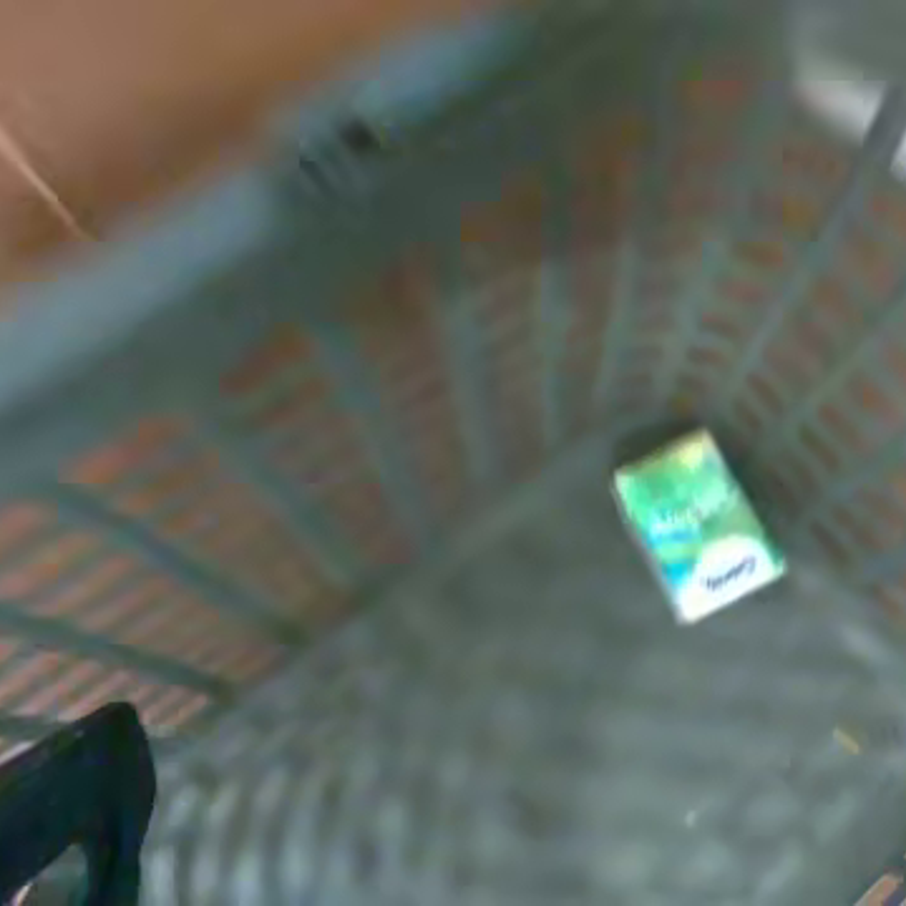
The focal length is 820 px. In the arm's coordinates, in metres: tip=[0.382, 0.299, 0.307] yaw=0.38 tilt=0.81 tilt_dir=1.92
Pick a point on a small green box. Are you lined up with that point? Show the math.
Small green box: at (695, 524)
Where the gripper would land if it went straight down: (514, 752)
Error right in the picture ~ 0.079 m
Error up in the picture ~ 0.097 m
Picture right, in the arm's axes = (cos(yaw), sin(yaw)) = (cos(0.38), sin(0.38)) = (0.929, 0.371)
Picture up, in the arm's axes = (-sin(yaw), cos(yaw)) = (-0.371, 0.929)
Move = error right * picture right + error up * picture up = 0.079 * (0.929, 0.371) + 0.097 * (-0.371, 0.929) = (0.037, 0.119) m
Target = tip + move = (0.382, 0.299) + (0.037, 0.119) = (0.419, 0.418) m
Length of the move = sqrt(0.037**2 + 0.119**2) = 0.125 m
Lined up (within 0.02 m)? 0.125 >= 0.02, so no
